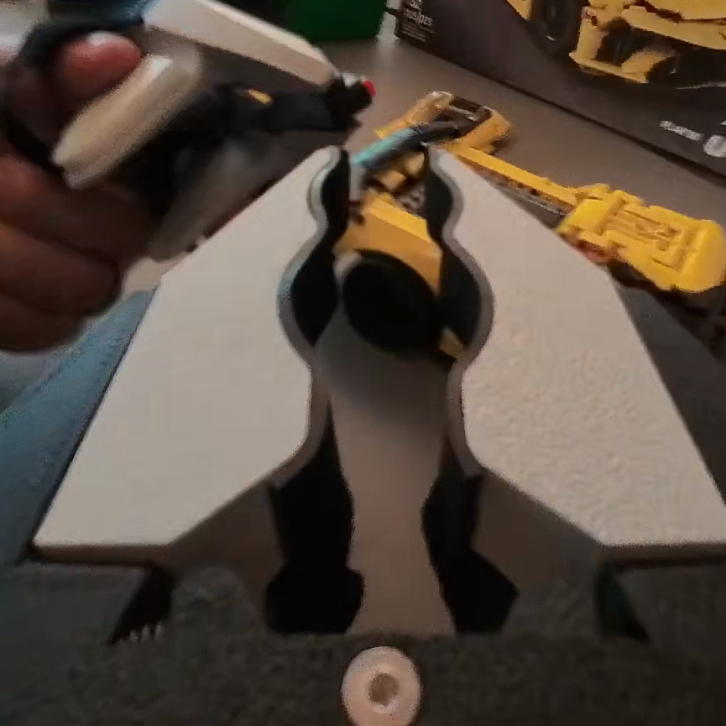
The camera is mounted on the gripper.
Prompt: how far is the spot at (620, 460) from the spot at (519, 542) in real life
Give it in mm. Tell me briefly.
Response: Roughly 14 millimetres in a straight line.

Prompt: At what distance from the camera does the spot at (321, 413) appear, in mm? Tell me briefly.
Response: Estimated at 80 millimetres.

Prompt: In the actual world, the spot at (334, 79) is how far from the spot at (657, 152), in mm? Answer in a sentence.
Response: They're about 447 millimetres apart.

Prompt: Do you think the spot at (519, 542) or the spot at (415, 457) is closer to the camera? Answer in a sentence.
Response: The spot at (519, 542) is nearer.

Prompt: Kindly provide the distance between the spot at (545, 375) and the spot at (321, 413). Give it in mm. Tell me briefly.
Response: Around 27 millimetres, point to point.

